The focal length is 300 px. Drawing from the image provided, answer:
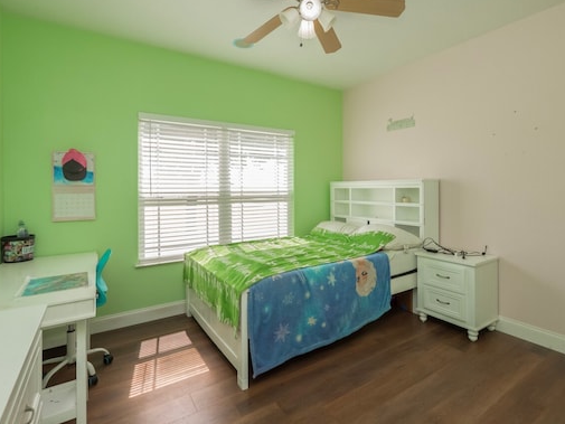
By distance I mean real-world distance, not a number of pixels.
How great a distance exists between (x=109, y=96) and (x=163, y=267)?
171 cm

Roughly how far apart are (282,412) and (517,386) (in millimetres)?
1547

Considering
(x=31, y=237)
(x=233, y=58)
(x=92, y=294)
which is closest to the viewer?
(x=92, y=294)

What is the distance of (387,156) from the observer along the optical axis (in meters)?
3.65

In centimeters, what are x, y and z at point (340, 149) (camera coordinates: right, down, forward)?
(88, -93, 433)

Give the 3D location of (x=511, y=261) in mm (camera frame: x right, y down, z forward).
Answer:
(2059, 438, 2566)

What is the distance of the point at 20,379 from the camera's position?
3.37 ft

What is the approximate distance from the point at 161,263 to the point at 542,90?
377 centimetres

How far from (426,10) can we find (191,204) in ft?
9.20

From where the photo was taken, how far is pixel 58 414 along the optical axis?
1734 mm

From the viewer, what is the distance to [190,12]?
2.38 meters

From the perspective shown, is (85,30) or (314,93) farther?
(314,93)

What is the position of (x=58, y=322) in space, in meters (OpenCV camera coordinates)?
(-1.06, 0.52, 1.59)

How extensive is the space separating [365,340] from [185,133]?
266cm

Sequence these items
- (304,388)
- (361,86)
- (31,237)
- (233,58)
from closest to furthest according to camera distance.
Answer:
1. (304,388)
2. (31,237)
3. (233,58)
4. (361,86)

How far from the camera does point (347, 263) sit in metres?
2.57

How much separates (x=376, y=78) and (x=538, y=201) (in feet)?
7.67

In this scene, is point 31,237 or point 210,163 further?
point 210,163

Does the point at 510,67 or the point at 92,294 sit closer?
the point at 92,294

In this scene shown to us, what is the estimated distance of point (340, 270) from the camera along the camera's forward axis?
2510 millimetres

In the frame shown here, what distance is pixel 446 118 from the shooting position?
2942mm

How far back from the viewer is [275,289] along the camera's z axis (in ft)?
7.11

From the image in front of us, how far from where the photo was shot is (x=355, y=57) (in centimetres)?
311
